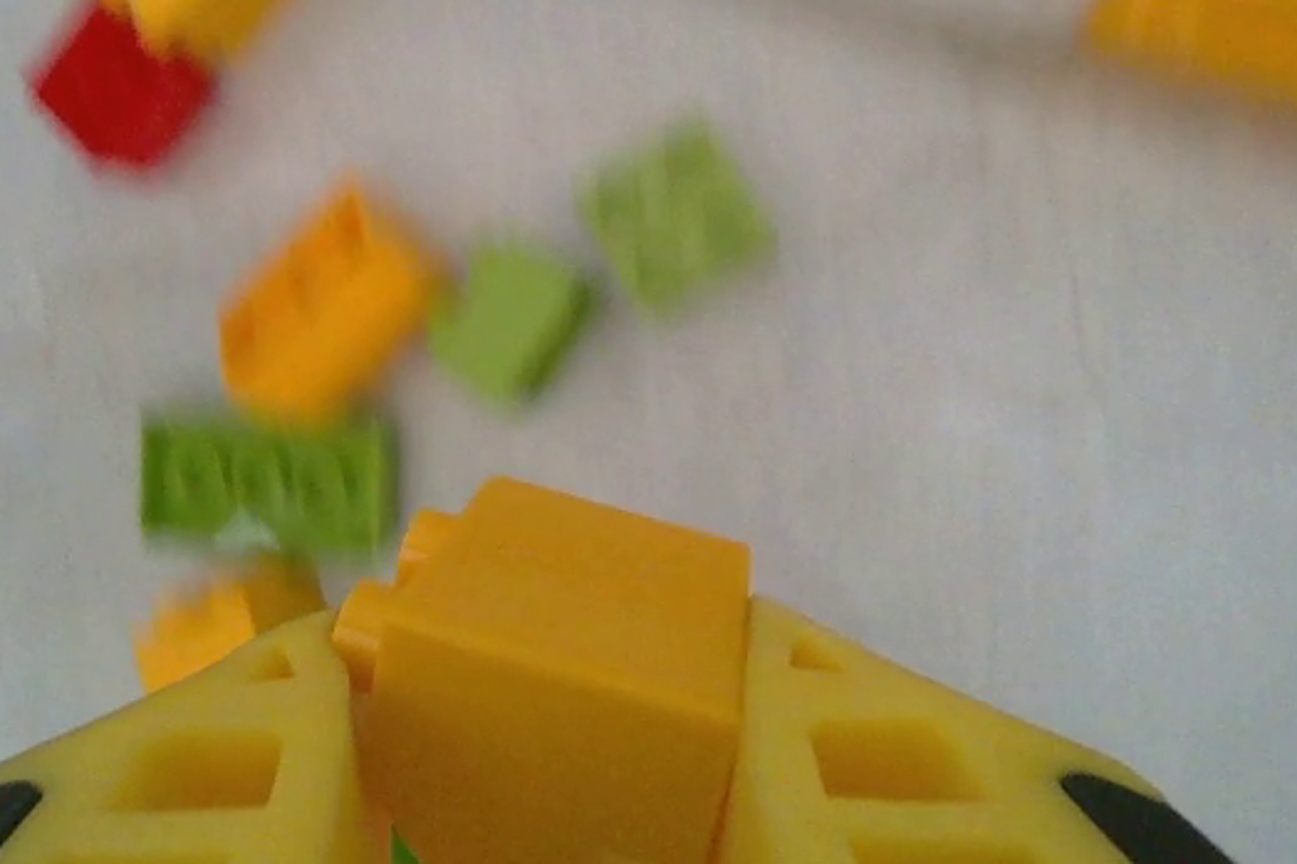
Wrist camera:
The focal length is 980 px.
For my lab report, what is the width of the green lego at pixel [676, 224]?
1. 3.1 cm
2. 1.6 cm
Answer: 1
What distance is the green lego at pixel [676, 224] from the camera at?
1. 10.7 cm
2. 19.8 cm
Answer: 2
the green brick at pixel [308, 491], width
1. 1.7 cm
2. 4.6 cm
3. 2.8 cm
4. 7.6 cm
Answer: 3
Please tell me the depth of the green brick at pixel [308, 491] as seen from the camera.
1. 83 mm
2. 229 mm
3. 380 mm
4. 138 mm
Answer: 2
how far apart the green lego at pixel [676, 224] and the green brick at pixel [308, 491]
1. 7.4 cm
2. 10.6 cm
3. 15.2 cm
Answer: 2
